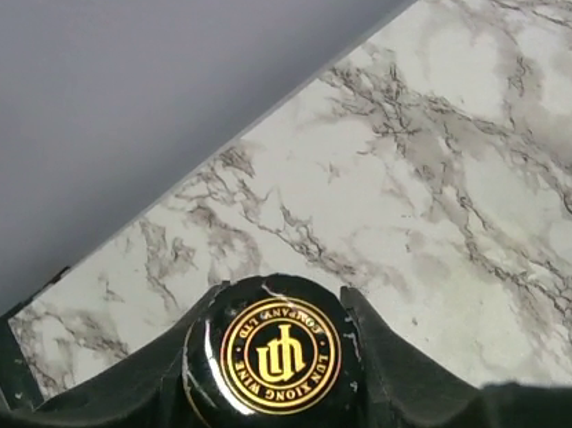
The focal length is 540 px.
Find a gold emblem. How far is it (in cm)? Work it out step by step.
Location: (281, 344)
Opposite edges: (222, 356), (339, 356)
Size in the image = 339 - 222 = 117 px
Real size: about 2.2 cm
Depth = focal length * real size / size in the image = 540 * 2.2 / 117 = 10.2 cm
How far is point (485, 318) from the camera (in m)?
0.349
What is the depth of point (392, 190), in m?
0.408
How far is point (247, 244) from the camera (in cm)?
41.5
